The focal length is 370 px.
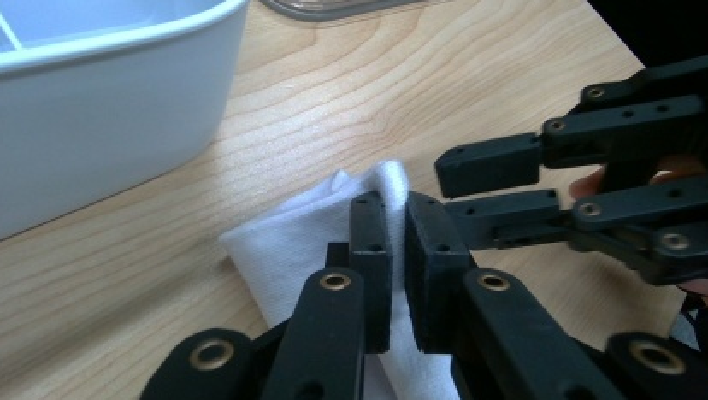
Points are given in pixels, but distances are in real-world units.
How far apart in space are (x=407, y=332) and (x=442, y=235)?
0.155 feet

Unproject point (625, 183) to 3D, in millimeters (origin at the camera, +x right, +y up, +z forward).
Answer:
(144, 9, 195)

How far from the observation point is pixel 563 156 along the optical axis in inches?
7.28

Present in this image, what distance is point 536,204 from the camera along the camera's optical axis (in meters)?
0.168

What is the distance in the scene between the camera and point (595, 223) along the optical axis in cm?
15.0

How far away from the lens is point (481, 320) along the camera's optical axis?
0.064 m

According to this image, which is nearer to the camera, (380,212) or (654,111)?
(380,212)

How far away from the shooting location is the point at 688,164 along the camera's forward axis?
176 mm

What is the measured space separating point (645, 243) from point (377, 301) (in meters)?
0.125

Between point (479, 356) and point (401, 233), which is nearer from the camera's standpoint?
point (479, 356)

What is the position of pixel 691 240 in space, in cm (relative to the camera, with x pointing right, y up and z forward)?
(12.5, -1.5, 13.6)

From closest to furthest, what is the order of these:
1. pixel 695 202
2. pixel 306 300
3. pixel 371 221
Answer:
pixel 306 300, pixel 371 221, pixel 695 202

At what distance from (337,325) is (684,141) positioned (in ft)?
0.639

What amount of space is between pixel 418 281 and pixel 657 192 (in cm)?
12.7

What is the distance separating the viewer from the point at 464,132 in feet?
0.986

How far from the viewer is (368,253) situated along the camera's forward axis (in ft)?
0.270

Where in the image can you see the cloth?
[286,245]

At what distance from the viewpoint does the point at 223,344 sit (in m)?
0.060
